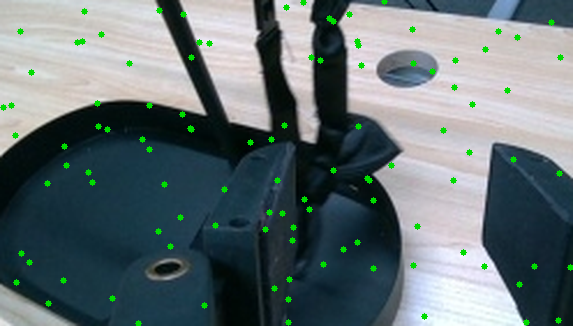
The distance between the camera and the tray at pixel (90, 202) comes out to 0.370 meters.
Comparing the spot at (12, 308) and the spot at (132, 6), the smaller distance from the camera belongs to the spot at (12, 308).
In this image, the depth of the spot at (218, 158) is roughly 0.370 meters.
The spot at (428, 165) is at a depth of 0.328 meters.
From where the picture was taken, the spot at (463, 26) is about 0.424 meters away.
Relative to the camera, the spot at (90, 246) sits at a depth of 0.343 meters.
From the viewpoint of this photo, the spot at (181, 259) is 0.073 meters away.
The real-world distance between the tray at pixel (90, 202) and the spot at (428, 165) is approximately 0.235 meters.
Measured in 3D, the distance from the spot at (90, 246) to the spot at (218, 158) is 0.100 meters.
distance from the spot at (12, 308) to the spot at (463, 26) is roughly 0.393 meters
